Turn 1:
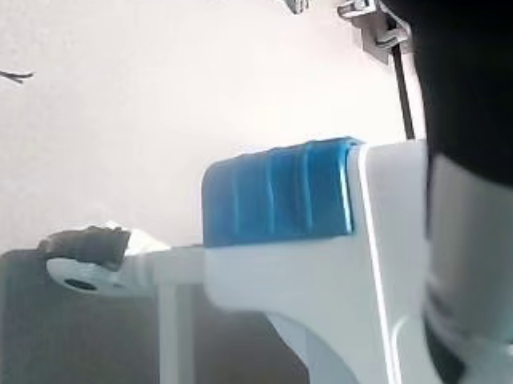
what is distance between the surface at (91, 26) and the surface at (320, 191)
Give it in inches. Somewhere around 22.1 inches.
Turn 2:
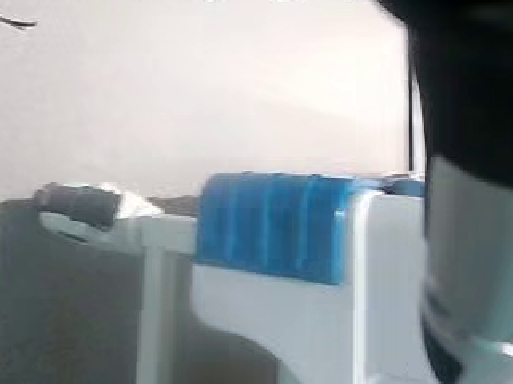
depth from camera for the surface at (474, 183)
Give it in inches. That's 3.1 inches.
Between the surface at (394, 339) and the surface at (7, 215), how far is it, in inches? Best guess: 19.9 inches.
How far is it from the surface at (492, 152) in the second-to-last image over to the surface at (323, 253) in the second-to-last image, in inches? I get 9.3 inches.
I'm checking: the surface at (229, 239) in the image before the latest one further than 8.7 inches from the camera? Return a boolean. true
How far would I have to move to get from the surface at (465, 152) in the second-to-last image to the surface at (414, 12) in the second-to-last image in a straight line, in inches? I'd say 0.9 inches.
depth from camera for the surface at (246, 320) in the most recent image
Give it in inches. The camera is 13.5 inches from the surface at (246, 320) in the most recent image.
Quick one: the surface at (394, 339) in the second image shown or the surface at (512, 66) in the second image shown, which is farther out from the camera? The surface at (394, 339) in the second image shown is the more distant one.
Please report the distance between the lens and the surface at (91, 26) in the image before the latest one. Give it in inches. 28.8 inches or so.
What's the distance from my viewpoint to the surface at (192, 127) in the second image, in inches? Somewhere near 33.7 inches.
